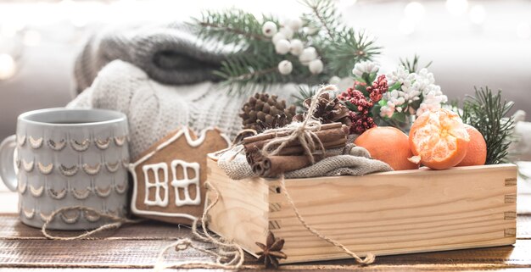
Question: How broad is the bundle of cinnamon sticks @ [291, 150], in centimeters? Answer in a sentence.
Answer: The bundle of cinnamon sticks @ [291, 150] is roughly 3.3 centimeters across.

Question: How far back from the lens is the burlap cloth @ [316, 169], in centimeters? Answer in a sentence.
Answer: In camera coordinates, the burlap cloth @ [316, 169] has a depth of 90.0 centimeters.

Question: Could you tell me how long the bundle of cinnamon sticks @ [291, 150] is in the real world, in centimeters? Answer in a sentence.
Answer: The actual length of the bundle of cinnamon sticks @ [291, 150] is close to 8.9 centimeters.

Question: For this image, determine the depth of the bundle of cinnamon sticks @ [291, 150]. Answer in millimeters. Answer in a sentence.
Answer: The range from the camera to the bundle of cinnamon sticks @ [291, 150] is 898 millimeters.

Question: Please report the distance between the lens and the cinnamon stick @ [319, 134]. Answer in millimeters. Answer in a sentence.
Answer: The range from the camera to the cinnamon stick @ [319, 134] is 905 millimeters.

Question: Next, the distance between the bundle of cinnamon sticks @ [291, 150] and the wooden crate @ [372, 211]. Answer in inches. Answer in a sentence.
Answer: From the bundle of cinnamon sticks @ [291, 150] to the wooden crate @ [372, 211] it is 3.6 inches.

